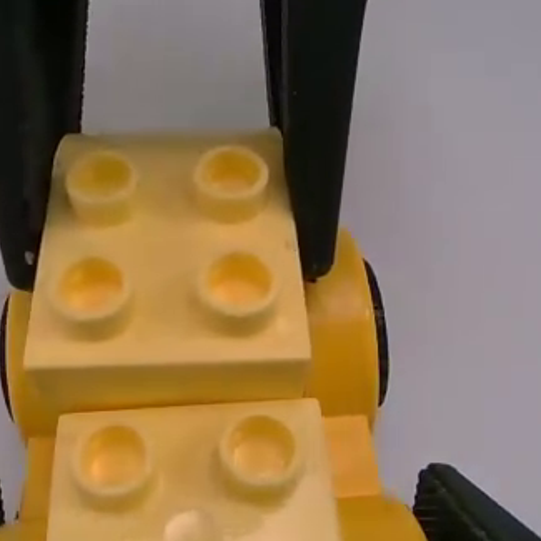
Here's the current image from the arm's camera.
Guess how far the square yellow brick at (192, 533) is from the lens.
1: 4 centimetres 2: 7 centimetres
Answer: 2: 7 centimetres
